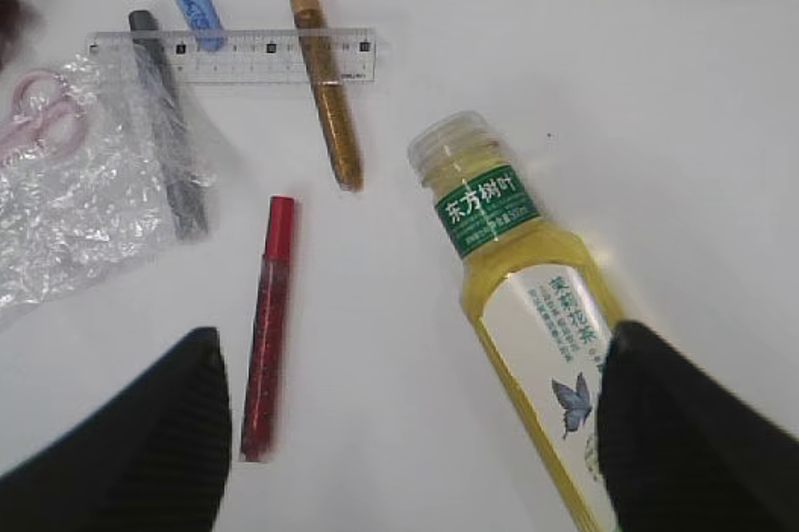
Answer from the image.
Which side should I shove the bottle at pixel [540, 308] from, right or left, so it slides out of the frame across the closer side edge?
left
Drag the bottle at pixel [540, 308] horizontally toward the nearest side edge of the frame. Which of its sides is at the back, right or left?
left
